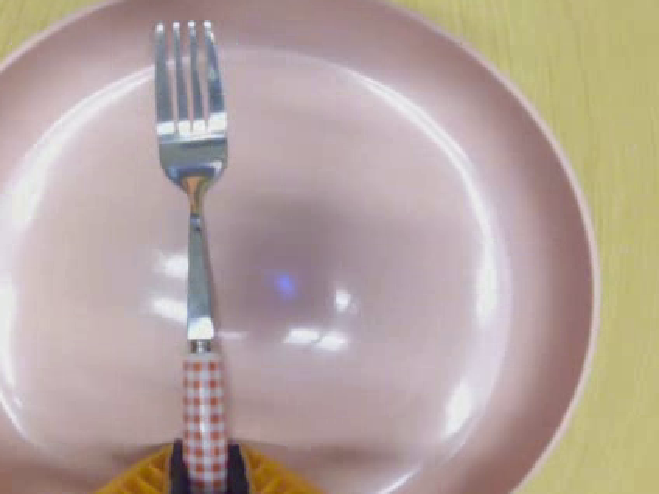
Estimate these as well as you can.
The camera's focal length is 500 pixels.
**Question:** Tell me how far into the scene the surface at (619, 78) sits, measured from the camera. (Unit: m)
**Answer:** about 0.192 m

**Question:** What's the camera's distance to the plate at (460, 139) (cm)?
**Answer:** about 15.6 cm

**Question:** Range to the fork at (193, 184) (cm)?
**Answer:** about 13.9 cm

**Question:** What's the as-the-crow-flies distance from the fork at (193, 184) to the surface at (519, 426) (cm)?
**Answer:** about 13.3 cm

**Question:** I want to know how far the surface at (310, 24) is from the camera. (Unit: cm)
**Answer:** about 14.4 cm

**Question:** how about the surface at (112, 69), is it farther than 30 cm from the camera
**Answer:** no

